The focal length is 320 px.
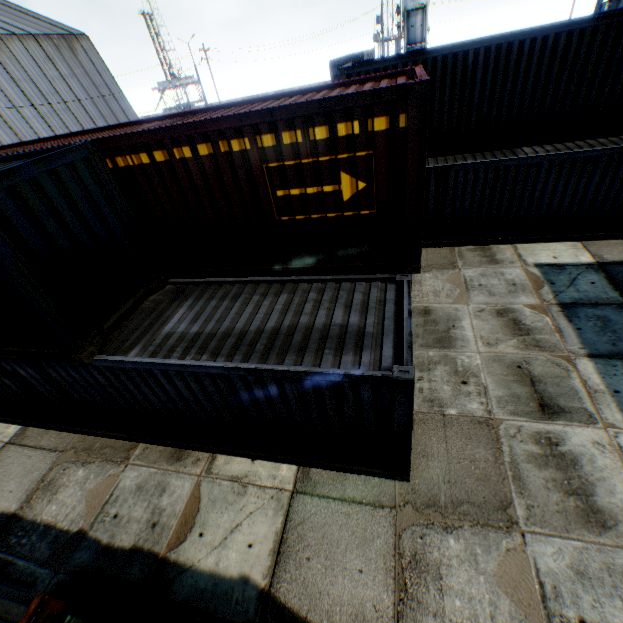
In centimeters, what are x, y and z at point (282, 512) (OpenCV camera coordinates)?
(-54, 378, 602)

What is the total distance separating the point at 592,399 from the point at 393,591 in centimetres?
553

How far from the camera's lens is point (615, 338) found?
776 centimetres

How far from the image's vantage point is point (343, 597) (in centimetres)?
493

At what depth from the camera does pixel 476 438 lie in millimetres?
6472

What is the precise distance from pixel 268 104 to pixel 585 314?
9443 millimetres

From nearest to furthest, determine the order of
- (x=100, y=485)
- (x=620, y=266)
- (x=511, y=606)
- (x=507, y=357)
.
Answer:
(x=511, y=606) < (x=100, y=485) < (x=507, y=357) < (x=620, y=266)

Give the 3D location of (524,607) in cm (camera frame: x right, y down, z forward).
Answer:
(302, 419, 452)

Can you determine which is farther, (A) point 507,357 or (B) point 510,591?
(A) point 507,357

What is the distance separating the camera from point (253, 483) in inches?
257

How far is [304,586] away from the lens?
5.12 m

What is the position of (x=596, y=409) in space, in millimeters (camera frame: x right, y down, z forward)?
(5814, 1997, 6515)

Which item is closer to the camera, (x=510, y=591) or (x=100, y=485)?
(x=510, y=591)

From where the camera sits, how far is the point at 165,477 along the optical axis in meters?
6.95

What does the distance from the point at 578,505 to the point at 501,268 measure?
7.34 metres

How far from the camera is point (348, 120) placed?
187 inches

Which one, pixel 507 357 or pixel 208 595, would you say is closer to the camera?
pixel 208 595

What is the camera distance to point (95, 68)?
1174 inches

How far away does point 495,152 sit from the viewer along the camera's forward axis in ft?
36.1

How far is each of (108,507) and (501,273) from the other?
12316 millimetres

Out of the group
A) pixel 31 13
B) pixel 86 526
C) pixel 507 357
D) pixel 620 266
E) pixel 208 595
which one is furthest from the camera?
pixel 31 13

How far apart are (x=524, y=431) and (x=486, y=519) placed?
200 centimetres

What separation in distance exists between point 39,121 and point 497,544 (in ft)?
118
